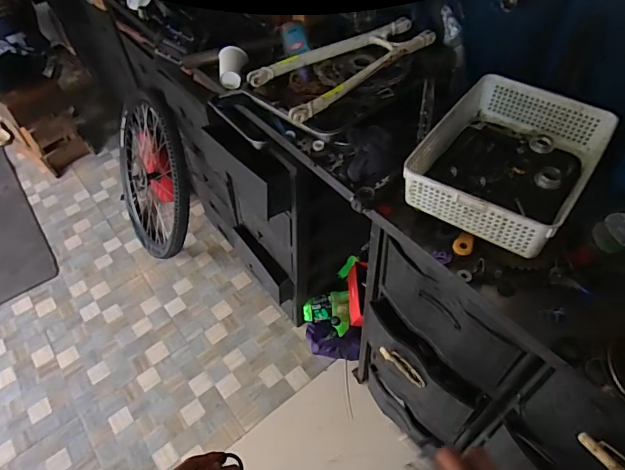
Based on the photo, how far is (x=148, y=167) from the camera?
1.727 meters

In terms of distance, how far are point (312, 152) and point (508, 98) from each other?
0.400 meters

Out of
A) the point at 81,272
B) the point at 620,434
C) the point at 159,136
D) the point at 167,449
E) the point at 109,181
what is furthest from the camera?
the point at 109,181

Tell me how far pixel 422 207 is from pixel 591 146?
1.181 feet

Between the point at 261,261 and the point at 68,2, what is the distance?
1550mm

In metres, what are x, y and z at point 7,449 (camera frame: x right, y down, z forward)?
(-0.962, 0.676, 1.361)

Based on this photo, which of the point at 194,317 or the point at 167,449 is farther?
the point at 194,317

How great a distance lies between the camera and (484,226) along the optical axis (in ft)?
2.182

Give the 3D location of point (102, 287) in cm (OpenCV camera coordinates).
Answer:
(-84.5, 21.1, 173.1)

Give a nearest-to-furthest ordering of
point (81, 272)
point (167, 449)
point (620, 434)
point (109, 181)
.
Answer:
1. point (620, 434)
2. point (167, 449)
3. point (81, 272)
4. point (109, 181)

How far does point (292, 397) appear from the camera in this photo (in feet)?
4.690

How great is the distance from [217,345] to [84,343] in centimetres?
49.5

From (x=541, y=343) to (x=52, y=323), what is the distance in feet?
5.462

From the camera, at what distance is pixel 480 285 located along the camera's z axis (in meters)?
0.696

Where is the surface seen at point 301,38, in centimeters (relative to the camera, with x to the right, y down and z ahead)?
(-2.3, -42.3, 92.4)

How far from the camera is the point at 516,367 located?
71.2cm

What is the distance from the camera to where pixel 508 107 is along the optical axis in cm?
84.6

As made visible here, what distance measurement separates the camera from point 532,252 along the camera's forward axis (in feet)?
2.100

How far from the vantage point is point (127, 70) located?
175.9 cm

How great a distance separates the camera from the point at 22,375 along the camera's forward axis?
149.9 cm

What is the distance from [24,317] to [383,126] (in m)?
1.576

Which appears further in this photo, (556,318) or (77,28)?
(77,28)
